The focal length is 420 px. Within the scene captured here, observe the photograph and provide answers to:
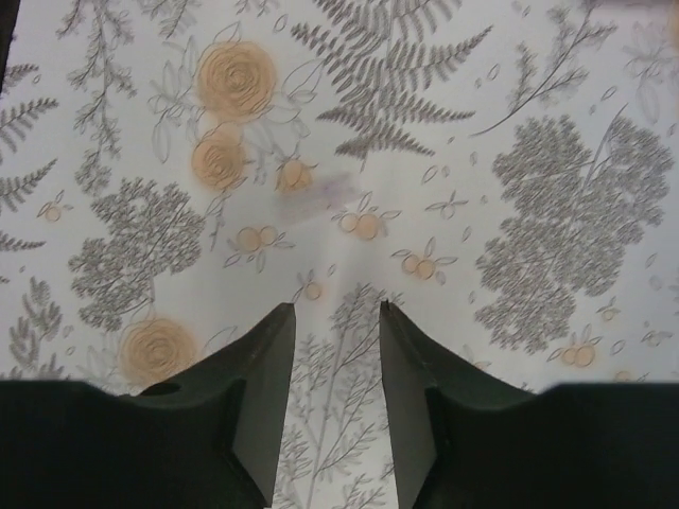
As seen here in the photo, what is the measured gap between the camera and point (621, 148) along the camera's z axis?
0.688 ft

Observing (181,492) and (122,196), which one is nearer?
(181,492)

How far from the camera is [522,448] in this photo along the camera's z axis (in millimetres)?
40

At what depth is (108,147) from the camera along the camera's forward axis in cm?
21.1

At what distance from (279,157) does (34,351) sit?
16.5cm

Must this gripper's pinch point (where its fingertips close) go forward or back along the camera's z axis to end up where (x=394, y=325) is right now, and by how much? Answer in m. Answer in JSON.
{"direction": "back", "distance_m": 0.031}

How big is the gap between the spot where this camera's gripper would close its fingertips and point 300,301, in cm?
6.9

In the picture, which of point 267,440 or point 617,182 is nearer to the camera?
point 267,440

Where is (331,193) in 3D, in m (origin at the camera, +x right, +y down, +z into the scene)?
(-0.004, -0.033, 0.212)

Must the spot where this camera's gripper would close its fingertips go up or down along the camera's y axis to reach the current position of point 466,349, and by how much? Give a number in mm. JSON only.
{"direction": "down", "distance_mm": 28}

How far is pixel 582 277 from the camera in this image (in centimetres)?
21.4

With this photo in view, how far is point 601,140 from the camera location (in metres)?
0.209

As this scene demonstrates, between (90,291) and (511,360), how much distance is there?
22.3 cm

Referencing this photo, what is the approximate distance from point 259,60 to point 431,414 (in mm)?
196

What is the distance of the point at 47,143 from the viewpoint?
21.1 cm

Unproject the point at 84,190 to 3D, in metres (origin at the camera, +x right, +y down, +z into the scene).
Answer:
(-0.131, -0.035, 0.212)

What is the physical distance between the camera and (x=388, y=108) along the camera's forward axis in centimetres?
20.9

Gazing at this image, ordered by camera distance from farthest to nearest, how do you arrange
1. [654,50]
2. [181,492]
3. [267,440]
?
[654,50], [267,440], [181,492]

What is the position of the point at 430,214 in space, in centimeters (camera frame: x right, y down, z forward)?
(4.6, -2.3, 21.2)

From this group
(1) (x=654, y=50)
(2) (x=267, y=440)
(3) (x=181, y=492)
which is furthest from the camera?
(1) (x=654, y=50)

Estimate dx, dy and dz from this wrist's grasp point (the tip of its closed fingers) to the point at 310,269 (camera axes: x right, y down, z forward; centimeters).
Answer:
(-1.4, -1.4, 6.5)

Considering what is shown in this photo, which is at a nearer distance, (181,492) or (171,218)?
(181,492)

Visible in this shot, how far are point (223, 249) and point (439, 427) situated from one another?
6.83 inches

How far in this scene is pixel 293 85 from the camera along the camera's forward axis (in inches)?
8.20

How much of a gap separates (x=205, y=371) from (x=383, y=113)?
0.165m

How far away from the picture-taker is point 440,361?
0.299 ft
